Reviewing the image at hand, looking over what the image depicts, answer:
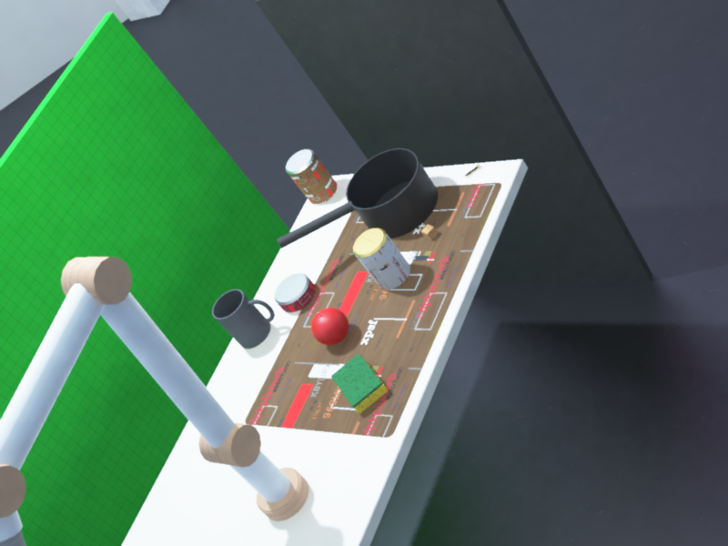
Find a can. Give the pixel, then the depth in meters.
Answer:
(295, 292), 2.419 meters

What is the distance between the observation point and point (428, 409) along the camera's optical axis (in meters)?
2.931

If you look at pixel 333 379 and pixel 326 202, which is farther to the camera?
pixel 326 202

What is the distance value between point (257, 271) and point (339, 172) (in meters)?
1.001

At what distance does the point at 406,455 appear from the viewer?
2055mm

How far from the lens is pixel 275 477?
6.671 ft

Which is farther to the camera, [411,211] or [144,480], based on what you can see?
[144,480]

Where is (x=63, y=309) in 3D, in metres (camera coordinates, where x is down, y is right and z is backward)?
(0.054, -0.442, -1.723)

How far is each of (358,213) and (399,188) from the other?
152mm

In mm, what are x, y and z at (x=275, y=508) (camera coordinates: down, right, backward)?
(411, -155, -2048)

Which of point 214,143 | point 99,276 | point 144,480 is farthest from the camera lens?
point 214,143

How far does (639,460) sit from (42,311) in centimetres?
129.3

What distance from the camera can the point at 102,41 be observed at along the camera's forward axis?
2516 mm

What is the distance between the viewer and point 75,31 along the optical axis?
5521 millimetres

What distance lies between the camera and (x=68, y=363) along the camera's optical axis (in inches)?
66.93

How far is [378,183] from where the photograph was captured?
2.518 meters

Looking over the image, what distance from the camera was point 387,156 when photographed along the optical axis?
8.146 feet

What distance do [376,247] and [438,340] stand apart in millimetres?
227
